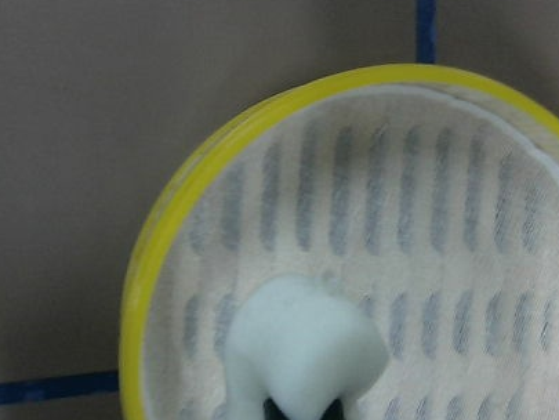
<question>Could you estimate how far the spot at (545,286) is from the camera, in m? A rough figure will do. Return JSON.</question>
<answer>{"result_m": 0.29}</answer>
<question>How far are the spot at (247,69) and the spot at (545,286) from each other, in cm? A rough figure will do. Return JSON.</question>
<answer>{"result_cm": 16}</answer>
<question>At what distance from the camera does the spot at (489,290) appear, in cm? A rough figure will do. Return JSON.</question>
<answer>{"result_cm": 29}</answer>
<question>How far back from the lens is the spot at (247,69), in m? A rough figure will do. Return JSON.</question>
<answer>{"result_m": 0.29}</answer>
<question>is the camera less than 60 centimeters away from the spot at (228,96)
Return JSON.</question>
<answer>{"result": true}</answer>
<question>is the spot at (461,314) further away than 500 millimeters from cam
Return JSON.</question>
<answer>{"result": false}</answer>
